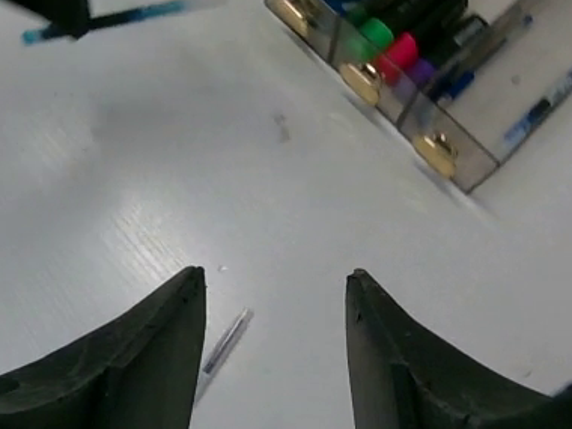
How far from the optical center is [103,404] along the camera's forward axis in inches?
2.96

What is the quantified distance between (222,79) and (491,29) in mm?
218

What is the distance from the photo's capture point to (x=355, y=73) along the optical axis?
0.443 m

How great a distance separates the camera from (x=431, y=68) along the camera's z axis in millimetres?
473

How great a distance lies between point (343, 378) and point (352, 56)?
0.241m

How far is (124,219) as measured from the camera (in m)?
0.444

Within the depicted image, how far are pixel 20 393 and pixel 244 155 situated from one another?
398mm

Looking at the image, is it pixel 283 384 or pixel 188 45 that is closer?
pixel 283 384

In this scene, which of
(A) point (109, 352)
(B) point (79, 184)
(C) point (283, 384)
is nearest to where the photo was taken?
(A) point (109, 352)

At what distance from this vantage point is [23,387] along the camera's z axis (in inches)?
2.99

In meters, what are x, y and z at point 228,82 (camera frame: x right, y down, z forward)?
(-0.047, -0.108, 0.482)

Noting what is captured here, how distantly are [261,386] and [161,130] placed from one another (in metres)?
0.209

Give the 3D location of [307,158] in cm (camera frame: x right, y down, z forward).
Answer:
(1.7, -4.4, 46.7)

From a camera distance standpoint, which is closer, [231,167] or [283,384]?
[283,384]

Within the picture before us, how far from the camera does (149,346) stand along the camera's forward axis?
96 millimetres

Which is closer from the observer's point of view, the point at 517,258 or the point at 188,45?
the point at 517,258

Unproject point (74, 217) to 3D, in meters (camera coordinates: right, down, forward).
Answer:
(-0.158, 0.002, 0.442)

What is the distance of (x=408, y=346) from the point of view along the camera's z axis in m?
0.093

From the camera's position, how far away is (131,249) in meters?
0.438

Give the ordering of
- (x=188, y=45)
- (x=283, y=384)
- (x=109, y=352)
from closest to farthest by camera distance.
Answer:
(x=109, y=352), (x=283, y=384), (x=188, y=45)

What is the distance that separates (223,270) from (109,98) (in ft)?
0.549

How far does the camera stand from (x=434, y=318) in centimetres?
43.6
